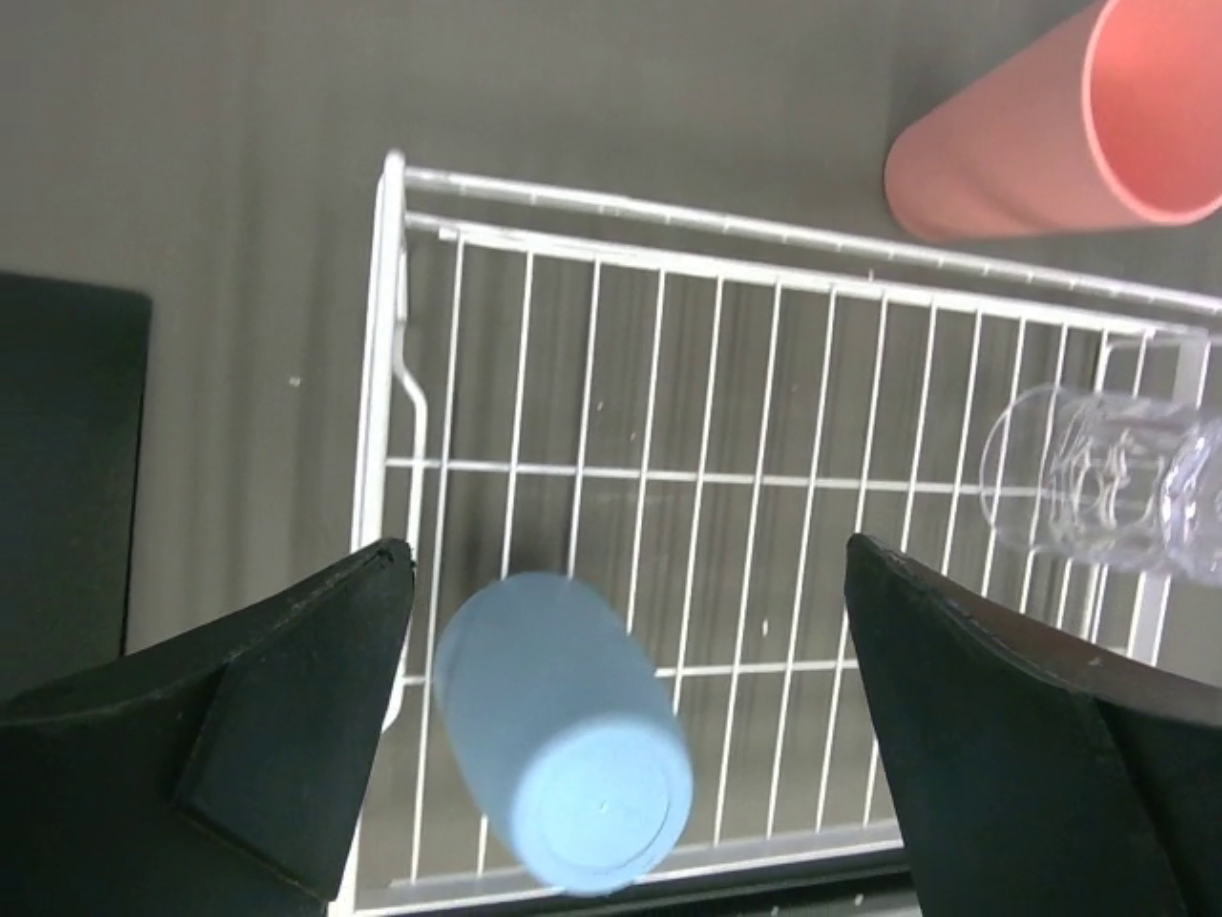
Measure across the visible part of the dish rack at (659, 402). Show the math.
Actual span ≈ 30.3 cm
Edge pixels: (689, 875), (802, 228)
Span in the image = √((802 − 689)² + (875 − 228)²) = 657 px
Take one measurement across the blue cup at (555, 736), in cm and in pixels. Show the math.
Actual span ≈ 6.3 cm
Edge pixels: (467, 781), (660, 684)
Span in the image = √((660 − 467)² + (781 − 684)²) = 216 px
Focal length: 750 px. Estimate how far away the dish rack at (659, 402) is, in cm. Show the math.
Depth = focal length × actual span / span in the image = 750 × 30.3 / 657 = 34.6 cm
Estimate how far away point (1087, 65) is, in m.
0.248
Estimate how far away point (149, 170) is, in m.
0.281
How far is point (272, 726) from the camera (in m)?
0.094
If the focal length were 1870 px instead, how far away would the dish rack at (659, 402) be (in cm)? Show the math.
Depth = focal length × actual span / span in the image = 1870 × 30.3 / 657 = 86.2 cm
